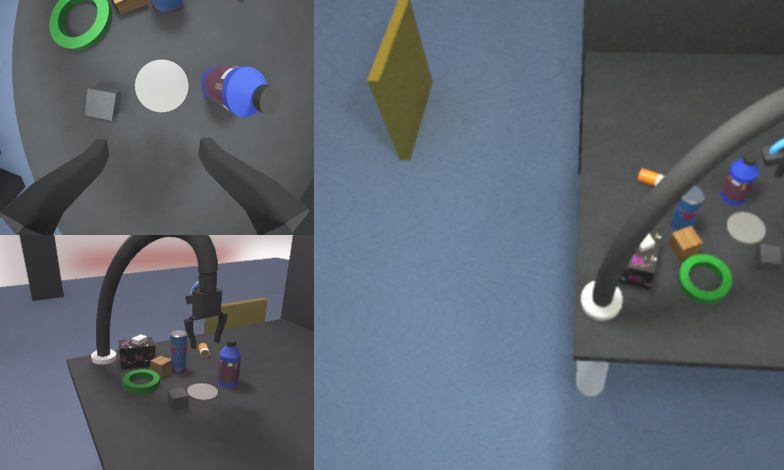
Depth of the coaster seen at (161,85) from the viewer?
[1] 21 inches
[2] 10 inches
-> 2
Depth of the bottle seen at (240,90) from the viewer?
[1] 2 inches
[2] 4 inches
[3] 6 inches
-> 3
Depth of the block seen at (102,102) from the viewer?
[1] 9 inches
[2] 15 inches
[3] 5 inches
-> 1
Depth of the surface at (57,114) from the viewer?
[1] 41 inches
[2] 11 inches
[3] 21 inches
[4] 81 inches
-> 2
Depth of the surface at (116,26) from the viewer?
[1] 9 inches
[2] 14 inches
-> 1
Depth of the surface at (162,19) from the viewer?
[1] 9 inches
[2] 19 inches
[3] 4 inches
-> 1
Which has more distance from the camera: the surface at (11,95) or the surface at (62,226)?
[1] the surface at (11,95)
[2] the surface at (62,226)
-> 1
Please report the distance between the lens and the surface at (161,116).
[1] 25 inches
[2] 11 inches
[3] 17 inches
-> 2
